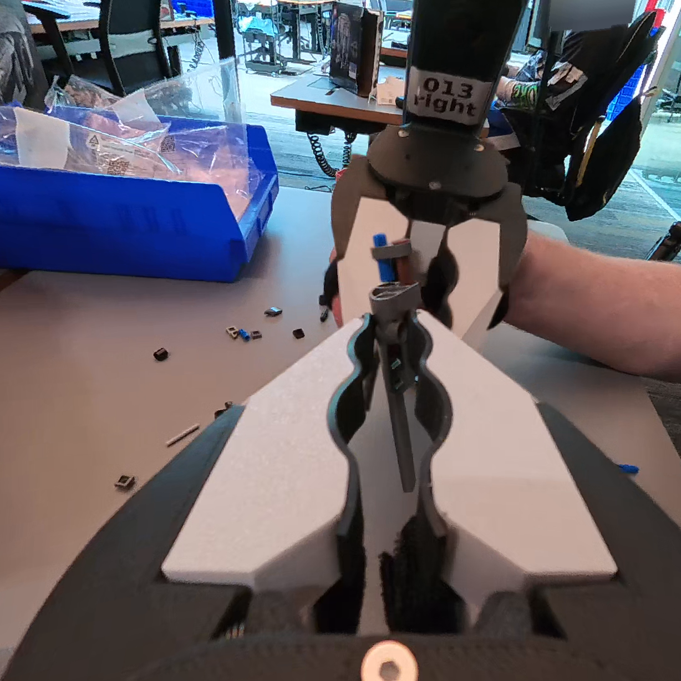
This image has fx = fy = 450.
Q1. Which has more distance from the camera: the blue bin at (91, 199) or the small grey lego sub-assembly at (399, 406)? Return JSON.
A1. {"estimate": "blue bin"}

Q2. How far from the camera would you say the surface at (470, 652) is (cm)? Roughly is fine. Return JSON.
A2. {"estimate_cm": 5}

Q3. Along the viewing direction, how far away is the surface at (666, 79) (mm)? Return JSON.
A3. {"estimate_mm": 3344}

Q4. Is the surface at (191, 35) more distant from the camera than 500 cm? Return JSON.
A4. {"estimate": false}

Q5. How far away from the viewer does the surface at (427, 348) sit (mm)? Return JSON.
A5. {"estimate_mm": 112}

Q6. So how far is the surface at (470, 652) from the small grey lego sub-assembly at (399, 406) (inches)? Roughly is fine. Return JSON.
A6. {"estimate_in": 4}

